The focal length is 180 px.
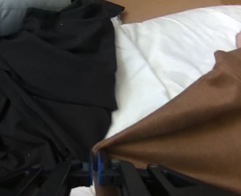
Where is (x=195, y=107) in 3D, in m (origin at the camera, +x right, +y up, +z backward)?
(0.068, -0.008, -0.149)

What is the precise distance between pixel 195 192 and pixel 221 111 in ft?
0.376

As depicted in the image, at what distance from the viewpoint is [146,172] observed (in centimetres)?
9.0

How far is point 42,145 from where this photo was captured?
17.3 centimetres

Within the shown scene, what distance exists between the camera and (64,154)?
17.0 cm

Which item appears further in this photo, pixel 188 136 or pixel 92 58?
pixel 92 58

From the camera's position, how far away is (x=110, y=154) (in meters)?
0.143

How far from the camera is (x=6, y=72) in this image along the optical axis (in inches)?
6.74

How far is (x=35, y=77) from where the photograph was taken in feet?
0.552

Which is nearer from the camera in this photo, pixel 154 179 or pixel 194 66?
pixel 154 179

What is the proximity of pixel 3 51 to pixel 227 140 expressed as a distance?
26.8cm

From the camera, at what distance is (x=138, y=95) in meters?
0.203

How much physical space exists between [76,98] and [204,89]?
13.0 cm

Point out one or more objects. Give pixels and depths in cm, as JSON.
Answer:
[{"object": "brown suede-like printed T-shirt", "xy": [201, 133], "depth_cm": 15.4}, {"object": "crumpled black garment", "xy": [51, 86], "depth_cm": 17.1}]

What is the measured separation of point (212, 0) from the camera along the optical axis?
33.4 centimetres

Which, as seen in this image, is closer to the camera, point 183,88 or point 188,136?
point 188,136

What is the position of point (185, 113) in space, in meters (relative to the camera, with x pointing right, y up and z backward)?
(0.058, -0.012, -0.147)

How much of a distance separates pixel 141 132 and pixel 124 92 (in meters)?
0.072
